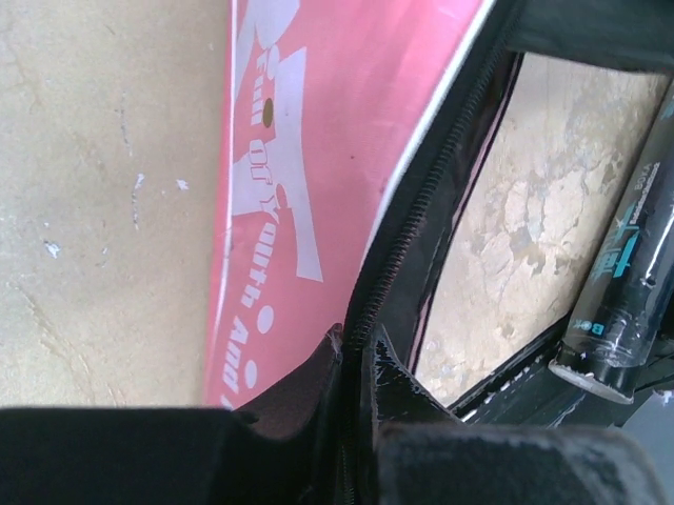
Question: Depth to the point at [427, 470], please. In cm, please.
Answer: Its depth is about 3.1 cm.

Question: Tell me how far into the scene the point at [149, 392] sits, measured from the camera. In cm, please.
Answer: Depth: 26.7 cm.

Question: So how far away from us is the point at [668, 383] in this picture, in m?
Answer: I'd estimate 0.441 m.

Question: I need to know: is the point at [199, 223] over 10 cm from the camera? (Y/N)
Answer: Y

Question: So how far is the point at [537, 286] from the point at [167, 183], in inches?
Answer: ~11.8 in

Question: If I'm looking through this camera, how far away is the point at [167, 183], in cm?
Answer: About 26.4 cm.

